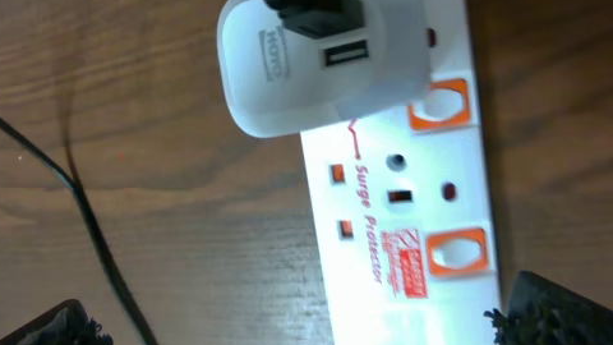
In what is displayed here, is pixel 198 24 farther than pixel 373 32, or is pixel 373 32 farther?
pixel 198 24

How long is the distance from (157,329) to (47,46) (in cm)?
17.8

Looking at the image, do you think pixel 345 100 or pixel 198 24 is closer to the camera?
pixel 345 100

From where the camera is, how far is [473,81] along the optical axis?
0.15 meters

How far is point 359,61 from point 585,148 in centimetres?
9.8

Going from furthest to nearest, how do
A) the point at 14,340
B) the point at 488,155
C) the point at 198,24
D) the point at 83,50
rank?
1. the point at 83,50
2. the point at 198,24
3. the point at 488,155
4. the point at 14,340

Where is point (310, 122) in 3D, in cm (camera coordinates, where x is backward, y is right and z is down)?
(-13.2, 0.1, -1.6)

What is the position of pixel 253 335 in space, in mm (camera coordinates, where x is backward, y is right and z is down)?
(-217, -28, 86)

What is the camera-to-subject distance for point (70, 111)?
0.773 ft

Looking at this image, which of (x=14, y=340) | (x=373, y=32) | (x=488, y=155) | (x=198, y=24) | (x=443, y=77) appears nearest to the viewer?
(x=14, y=340)

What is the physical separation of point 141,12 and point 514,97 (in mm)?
181

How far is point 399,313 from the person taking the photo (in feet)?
0.53

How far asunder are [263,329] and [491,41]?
170 mm

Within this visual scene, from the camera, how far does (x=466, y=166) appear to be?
0.504 feet

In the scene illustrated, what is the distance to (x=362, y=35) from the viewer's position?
119mm

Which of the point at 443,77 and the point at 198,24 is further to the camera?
the point at 198,24

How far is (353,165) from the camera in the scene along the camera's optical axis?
16.0 cm

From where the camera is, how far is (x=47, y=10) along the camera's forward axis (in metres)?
0.23

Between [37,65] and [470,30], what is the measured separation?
0.24 metres

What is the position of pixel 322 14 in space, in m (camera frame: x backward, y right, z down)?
(-0.098, 0.004, -0.037)

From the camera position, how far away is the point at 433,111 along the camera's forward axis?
0.15 meters

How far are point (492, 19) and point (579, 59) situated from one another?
0.110 ft

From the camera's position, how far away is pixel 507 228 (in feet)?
0.56
